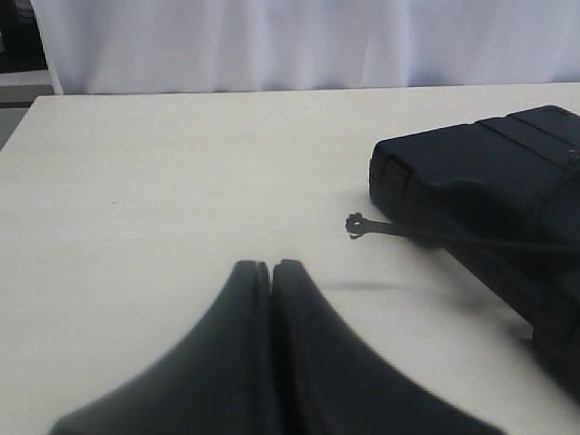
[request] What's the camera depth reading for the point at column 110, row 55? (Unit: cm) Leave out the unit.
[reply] 63.2
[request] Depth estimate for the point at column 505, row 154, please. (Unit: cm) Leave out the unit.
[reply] 43.2
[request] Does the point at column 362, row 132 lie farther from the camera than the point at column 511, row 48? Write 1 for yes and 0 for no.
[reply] 0
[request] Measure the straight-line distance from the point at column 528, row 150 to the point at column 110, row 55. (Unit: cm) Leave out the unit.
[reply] 47.8
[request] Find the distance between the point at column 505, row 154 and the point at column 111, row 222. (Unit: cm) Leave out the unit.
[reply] 32.7
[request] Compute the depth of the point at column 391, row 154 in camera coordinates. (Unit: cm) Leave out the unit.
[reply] 43.1
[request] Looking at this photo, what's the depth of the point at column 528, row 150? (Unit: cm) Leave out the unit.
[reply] 44.0
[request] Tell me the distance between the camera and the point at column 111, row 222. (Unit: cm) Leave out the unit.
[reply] 44.1
